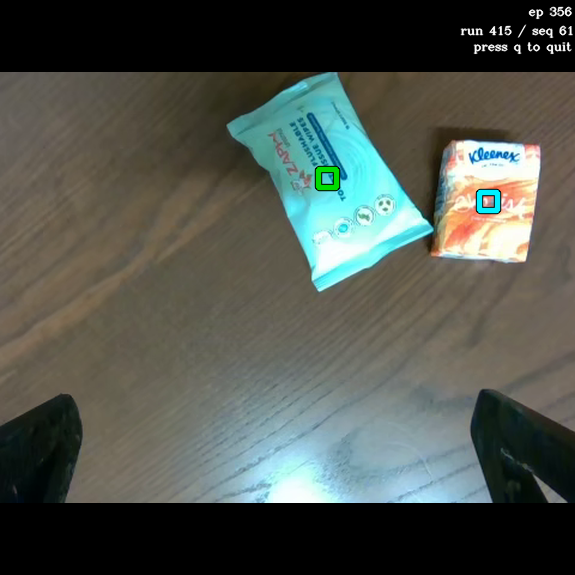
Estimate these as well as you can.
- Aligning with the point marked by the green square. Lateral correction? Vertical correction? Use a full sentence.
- Getting the TCP in line with the point marked by the green square takes 1.4 inches right and 1.2 inches up.
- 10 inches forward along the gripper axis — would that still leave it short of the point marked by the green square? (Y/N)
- N
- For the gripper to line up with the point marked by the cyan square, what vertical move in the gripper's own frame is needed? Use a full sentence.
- In the end effector's frame, the point marked by the cyan square's up/down displacement from the approach line is 0.8 inches up.
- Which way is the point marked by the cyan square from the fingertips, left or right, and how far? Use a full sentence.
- To be in line with the point marked by the cyan square, the fingertips should slide 5.3 inches right.
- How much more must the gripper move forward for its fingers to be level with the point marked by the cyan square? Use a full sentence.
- The remaining forward travel before the fingers are even with the point marked by the cyan square is 6.6 inches.
